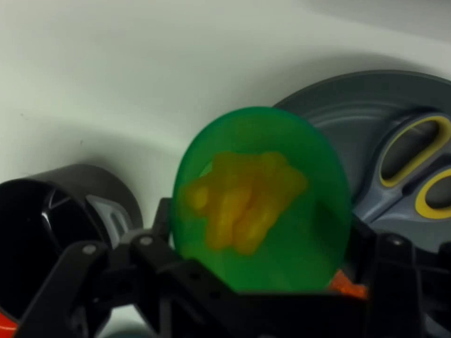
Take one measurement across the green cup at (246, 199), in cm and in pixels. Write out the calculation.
Actual size ≈ 7.5 cm
Edges: (172, 199), (350, 199)
Size in pixels = 350 − 172 = 178 px
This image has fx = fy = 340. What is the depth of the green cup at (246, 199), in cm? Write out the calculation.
Distance from the camera = focal length × actual size ÷ size in pixels = 340 × 7.5 ÷ 178 = 14.3 cm
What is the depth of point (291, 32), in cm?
27.9
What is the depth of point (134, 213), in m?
0.300
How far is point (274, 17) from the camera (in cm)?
27.9
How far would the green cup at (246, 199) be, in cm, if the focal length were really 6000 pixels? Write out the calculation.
Distance from the camera = focal length × actual size ÷ size in pixels = 6000 × 7.5 ÷ 178 = 252.8 cm
